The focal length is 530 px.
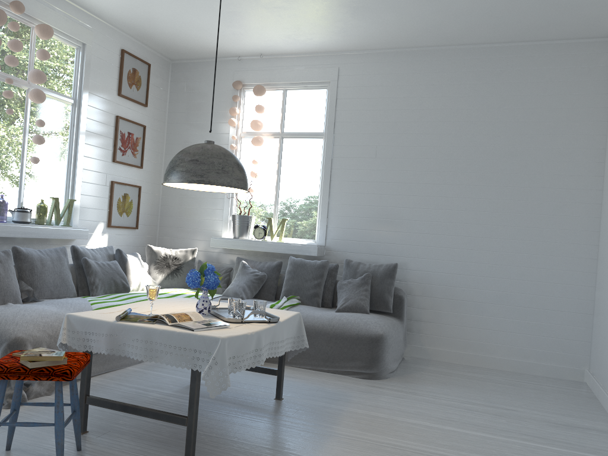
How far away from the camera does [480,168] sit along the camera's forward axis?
605 centimetres

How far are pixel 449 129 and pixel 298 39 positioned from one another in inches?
82.6

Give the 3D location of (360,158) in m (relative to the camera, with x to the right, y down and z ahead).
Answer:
(0.70, -0.98, 6.54)

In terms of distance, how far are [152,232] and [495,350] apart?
4.73 metres

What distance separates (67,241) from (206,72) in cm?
301

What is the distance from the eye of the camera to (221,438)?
3.31 m

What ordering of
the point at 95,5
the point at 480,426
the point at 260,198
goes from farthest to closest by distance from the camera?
the point at 260,198, the point at 95,5, the point at 480,426

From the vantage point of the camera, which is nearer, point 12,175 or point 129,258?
point 12,175

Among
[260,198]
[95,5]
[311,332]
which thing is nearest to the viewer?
[311,332]

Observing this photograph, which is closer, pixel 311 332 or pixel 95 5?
pixel 311 332

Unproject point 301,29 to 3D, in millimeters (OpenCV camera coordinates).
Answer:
(-24, -2383, 6043)

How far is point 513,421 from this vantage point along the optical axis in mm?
4076

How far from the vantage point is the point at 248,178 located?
7135mm

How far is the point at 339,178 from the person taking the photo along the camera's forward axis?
6.62 meters

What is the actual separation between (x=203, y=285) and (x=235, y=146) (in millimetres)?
3811

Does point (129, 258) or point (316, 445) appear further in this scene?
point (129, 258)

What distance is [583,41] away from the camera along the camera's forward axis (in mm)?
5707

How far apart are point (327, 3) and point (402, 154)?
77.2 inches

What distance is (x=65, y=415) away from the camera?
3.49 m

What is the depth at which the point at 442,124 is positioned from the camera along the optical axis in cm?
621

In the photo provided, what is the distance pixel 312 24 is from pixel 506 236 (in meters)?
3.22

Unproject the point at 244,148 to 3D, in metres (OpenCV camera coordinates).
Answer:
(-0.81, -1.21, 7.17)

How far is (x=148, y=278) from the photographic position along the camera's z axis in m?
6.31
